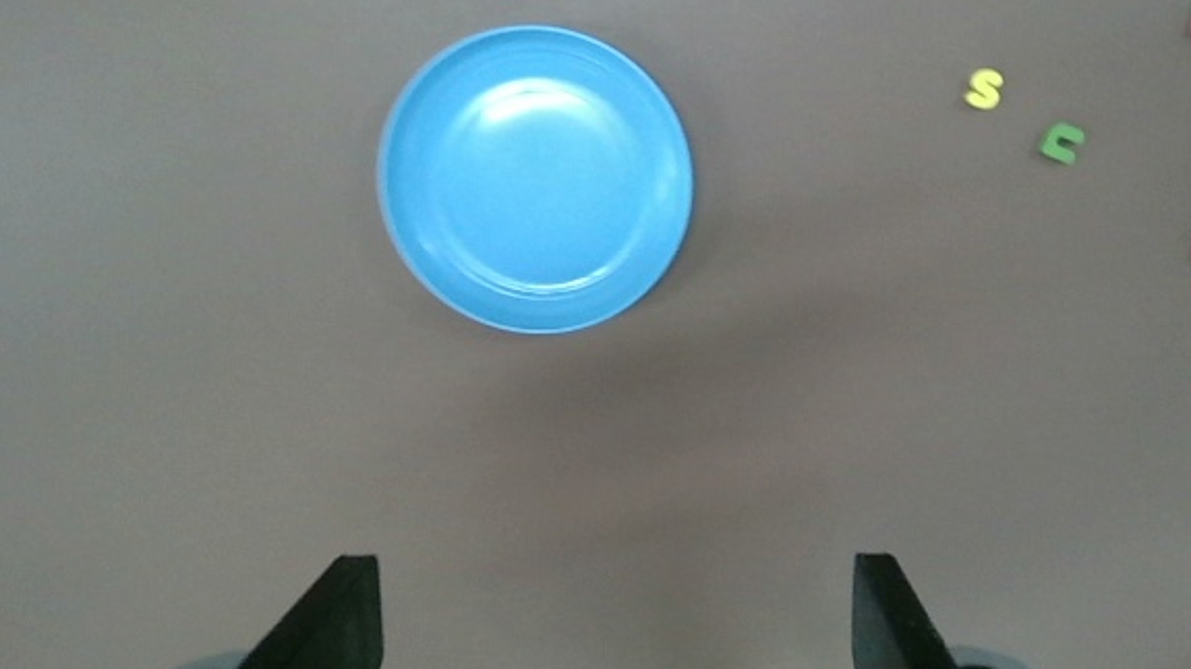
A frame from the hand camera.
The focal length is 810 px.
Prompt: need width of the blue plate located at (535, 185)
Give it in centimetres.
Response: 19.7 cm

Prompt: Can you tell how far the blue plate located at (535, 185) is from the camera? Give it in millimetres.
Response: 529 mm

